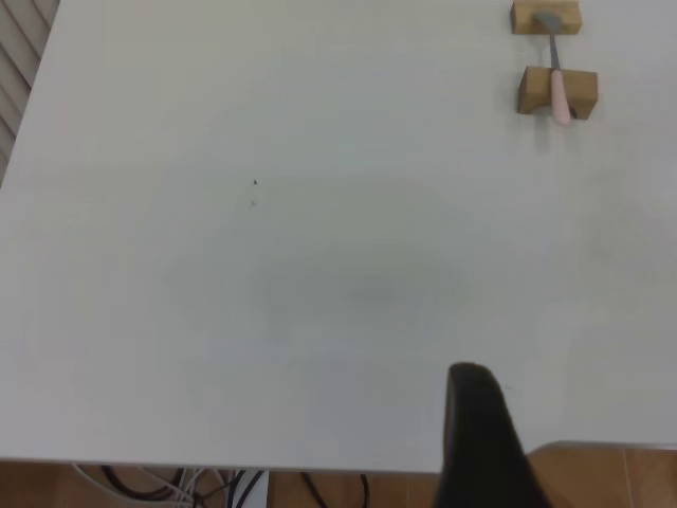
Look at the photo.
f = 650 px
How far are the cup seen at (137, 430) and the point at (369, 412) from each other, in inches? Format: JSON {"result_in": null}
What's the depth to the spoon, in inches? Format: JSON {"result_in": 21.6}
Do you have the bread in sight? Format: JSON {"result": false}
Is the point at (532, 300) nearer to the point the photo was taken from than the point at (331, 54)? Format: JSON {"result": true}
